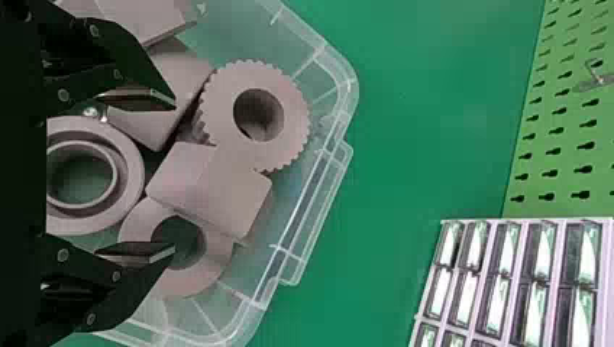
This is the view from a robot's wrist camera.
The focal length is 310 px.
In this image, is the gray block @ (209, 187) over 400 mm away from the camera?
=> no
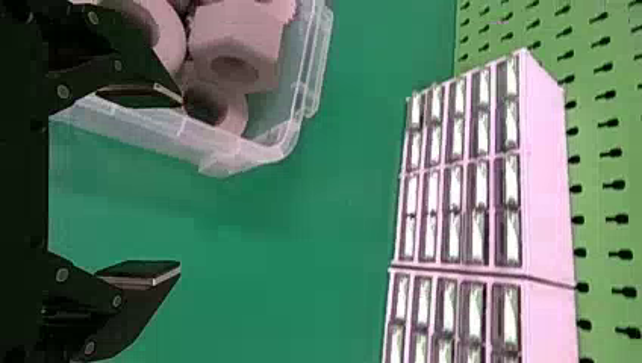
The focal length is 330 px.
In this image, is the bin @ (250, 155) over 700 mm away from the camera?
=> no
